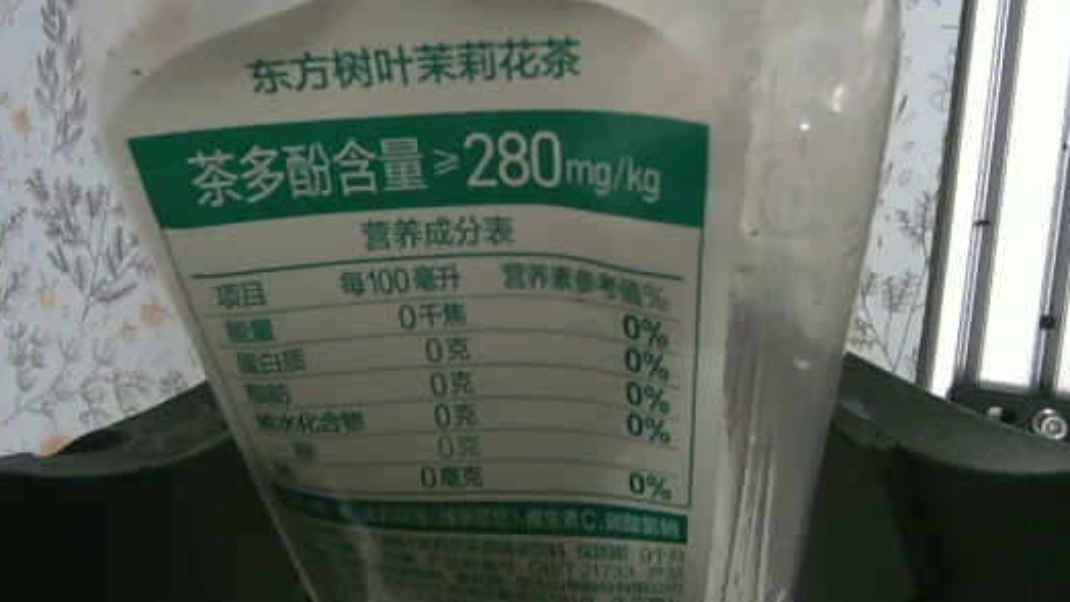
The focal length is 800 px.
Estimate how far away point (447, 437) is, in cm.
6.9
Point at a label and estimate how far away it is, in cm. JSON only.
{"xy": [453, 281], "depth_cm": 6.2}
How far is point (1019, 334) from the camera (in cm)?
33.4
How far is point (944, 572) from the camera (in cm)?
6.0
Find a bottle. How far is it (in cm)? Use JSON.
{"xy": [489, 5], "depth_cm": 5.3}
